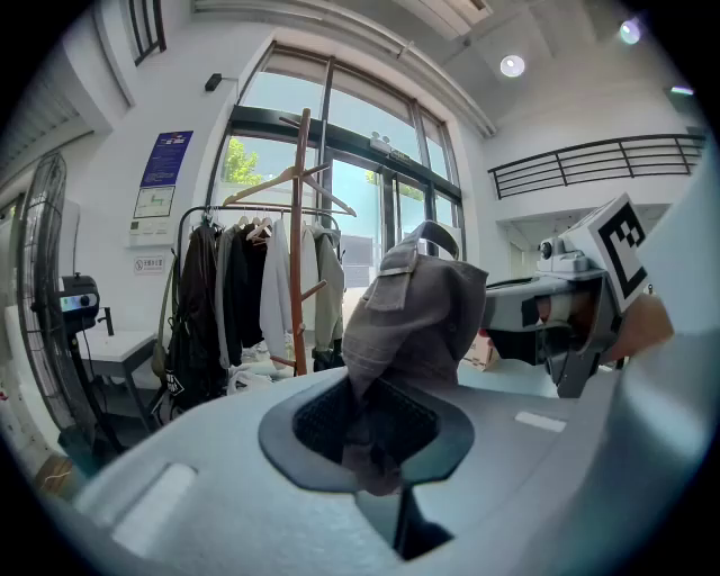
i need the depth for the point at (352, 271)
1.6 m.
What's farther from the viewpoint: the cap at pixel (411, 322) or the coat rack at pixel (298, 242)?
The coat rack.
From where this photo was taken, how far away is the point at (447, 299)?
0.1 m.
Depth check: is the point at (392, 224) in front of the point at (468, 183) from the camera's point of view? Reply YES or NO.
YES.
